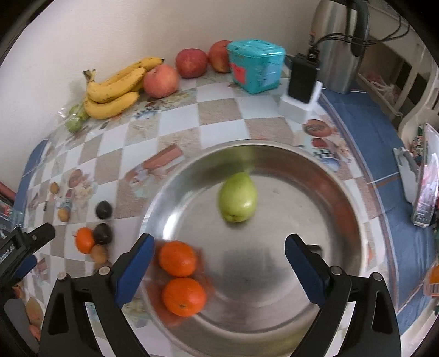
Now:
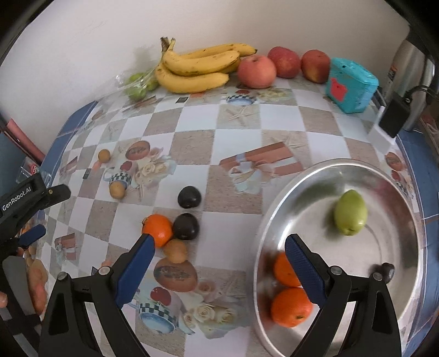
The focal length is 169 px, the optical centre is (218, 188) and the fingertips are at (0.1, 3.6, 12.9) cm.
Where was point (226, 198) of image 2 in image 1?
[128, 205]
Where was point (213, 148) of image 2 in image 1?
[121, 164]
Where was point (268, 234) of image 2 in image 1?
[147, 230]
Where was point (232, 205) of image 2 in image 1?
[132, 210]
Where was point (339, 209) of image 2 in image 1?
[221, 196]
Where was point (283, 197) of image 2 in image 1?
[155, 195]
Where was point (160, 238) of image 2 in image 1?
[86, 246]
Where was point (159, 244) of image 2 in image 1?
[85, 251]
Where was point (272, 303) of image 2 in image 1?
[162, 293]
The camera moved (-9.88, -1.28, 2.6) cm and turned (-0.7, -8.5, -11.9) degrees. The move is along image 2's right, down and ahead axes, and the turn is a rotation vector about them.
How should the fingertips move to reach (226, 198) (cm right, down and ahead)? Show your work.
Match in image 1: (128, 205)
Lens distortion: too large to triangulate
Depth ≈ 18.9 cm
Right of the camera = (x − centre x) × depth ÷ focal length = (226 − 218) × 18.9 ÷ 169 = 0.9 cm
Down from the camera = (y − centre y) × depth ÷ focal length = (198 − 188) × 18.9 ÷ 169 = 1.1 cm
From the fingertips = (right, down, depth) − fingertips = (0.9, 1.1, 18.9) − (0.1, 3.6, 12.9) = (0.8, -2.5, 6.0) cm
Between the fingers? no
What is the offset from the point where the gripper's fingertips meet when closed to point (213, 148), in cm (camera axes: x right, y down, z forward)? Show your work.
Match in image 1: (121, 164)
Lens distortion: too large to triangulate
Depth ≈ 22.2 cm
Right of the camera ≈ -0.7 cm
Down from the camera ≈ -5.4 cm
From the fingertips = (right, down, depth) − fingertips = (-0.7, -5.4, 22.2) − (0.1, 3.6, 12.9) = (-0.8, -9.0, 9.3) cm
Between the fingers? no
